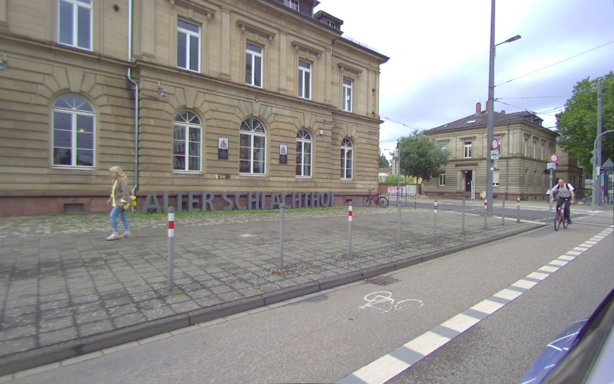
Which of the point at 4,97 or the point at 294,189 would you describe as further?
the point at 294,189

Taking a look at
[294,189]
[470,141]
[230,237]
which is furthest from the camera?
[470,141]

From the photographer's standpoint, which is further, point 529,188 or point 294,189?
point 529,188

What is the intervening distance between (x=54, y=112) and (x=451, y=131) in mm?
46615

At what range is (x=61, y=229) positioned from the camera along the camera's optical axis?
8533 millimetres

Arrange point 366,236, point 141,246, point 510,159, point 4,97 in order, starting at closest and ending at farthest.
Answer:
point 141,246
point 366,236
point 4,97
point 510,159

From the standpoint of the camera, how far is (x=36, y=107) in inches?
437

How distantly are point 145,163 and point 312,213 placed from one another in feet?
24.1

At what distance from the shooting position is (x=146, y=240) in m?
7.46

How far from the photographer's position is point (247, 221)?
11.3 m

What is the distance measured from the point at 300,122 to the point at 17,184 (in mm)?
12321

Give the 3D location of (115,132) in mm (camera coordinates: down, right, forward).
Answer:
(-2115, -7443, 12624)

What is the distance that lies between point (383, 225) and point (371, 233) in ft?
5.99

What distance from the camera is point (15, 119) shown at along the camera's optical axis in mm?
10780

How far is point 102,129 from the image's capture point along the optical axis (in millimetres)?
12354

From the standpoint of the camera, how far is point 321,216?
13.5 m

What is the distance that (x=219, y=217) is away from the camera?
12.2 m

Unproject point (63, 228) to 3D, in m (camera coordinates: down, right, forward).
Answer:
(1.06, -6.59, 8.73)

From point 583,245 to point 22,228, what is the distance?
48.6ft

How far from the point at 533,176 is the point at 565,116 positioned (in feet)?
38.8

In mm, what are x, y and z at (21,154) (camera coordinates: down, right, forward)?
(-1121, -9649, 10906)

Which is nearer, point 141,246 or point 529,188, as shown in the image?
point 141,246

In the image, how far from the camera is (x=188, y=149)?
46.6ft
